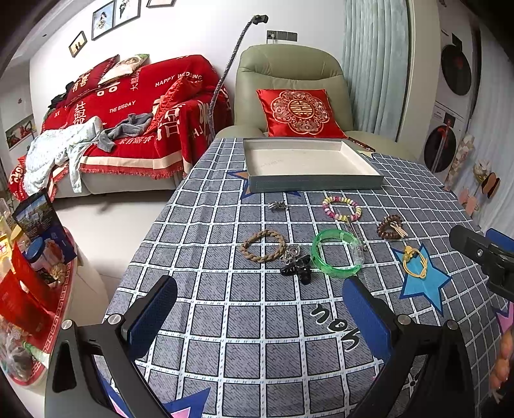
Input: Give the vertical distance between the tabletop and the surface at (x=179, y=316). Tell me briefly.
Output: It's 0.0 centimeters up.
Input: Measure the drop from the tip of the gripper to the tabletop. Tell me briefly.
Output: The drop is 9.0 centimeters.
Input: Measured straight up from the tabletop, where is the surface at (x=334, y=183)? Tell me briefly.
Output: Its height is 1.6 centimeters.
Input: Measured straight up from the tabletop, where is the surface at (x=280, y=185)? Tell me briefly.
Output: It's 1.5 centimeters up.
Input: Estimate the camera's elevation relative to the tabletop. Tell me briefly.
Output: The camera is at 20.3 centimeters.
